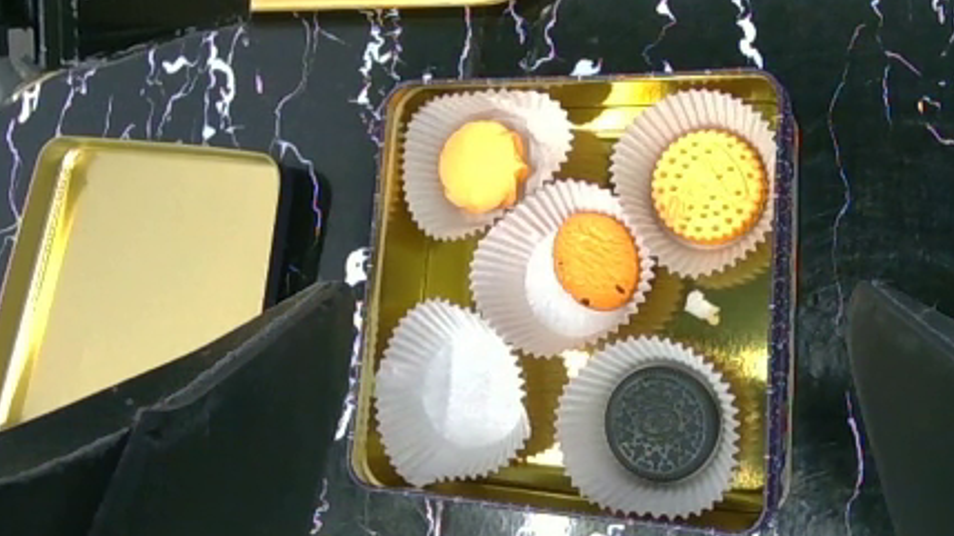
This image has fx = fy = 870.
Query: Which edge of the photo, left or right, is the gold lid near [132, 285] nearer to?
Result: left
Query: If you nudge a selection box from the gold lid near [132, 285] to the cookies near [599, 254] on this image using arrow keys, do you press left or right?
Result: right
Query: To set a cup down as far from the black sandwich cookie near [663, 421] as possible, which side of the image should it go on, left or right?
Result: left
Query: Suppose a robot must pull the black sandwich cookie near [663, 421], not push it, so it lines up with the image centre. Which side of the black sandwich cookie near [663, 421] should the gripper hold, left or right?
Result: left
